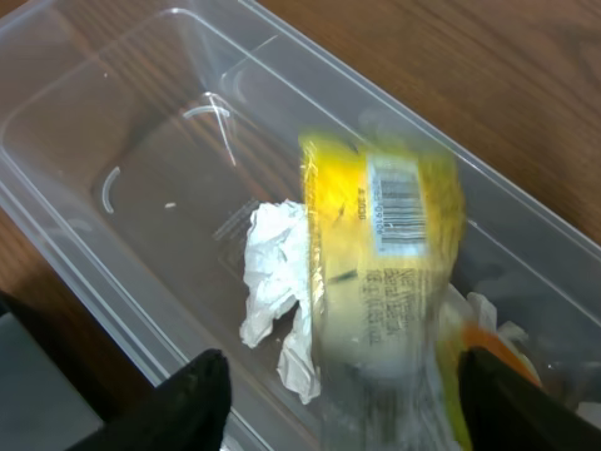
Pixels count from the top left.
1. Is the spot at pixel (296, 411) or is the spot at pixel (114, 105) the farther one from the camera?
spot at pixel (114, 105)
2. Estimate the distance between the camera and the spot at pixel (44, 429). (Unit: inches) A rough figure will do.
9
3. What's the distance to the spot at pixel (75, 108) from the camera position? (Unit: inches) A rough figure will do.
9
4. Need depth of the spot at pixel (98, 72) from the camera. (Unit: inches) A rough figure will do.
9
